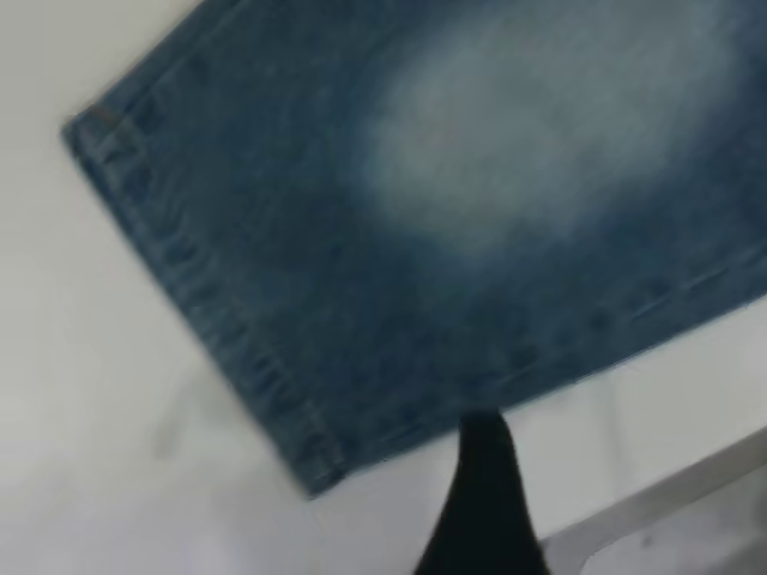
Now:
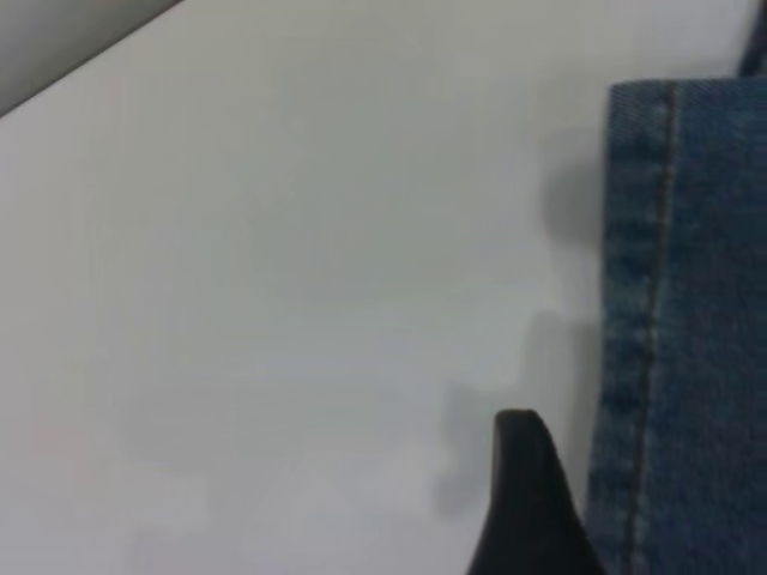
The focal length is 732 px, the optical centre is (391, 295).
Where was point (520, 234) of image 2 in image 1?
out of view
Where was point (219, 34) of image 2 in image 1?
out of view
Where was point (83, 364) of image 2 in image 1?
out of view
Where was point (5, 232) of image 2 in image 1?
out of view
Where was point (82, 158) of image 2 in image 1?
out of view
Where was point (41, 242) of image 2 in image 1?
out of view
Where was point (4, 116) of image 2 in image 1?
out of view
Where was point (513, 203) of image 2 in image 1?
out of view
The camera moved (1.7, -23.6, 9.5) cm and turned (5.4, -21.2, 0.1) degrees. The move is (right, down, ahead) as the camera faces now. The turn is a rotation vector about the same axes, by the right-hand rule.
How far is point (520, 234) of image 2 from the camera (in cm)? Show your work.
Match in image 1: out of view, so can't triangulate
Depth by eye ≈ 21.6 cm
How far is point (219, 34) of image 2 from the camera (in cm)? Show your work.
Match in image 1: out of view, so can't triangulate
Depth by eye ≈ 25.9 cm
